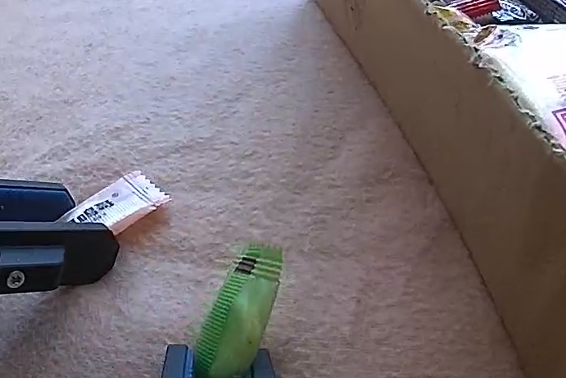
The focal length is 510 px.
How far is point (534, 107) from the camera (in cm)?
12.5
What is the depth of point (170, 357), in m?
0.11
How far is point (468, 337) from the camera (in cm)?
12.5
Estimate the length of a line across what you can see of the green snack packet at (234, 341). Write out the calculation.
Actual size ≈ 1.5 cm
Edges: (198, 331), (258, 349)
Apparent size = √((258 − 198)² + (349 − 331)²) = 63 px
